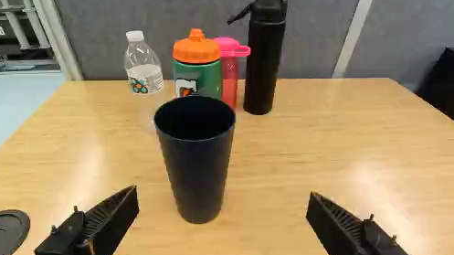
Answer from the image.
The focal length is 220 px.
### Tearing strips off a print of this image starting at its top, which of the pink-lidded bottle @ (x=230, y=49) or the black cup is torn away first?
the pink-lidded bottle

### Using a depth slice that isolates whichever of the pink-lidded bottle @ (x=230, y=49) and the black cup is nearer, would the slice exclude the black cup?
no

